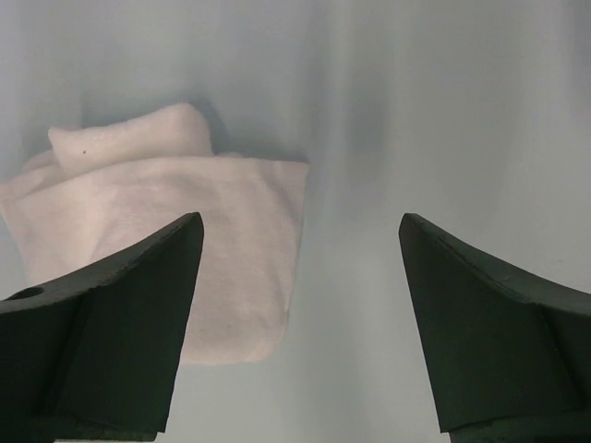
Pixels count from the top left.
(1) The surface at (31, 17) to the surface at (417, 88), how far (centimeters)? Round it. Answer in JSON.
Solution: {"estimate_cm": 29}
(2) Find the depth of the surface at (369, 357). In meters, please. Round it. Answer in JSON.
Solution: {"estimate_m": 0.25}
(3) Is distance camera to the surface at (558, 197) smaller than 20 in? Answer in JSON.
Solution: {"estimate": true}
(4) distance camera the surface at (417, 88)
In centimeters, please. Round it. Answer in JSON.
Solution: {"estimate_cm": 23}
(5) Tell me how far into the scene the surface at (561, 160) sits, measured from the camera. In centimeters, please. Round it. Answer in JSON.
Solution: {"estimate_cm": 22}
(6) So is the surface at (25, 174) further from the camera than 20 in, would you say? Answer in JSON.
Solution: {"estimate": false}
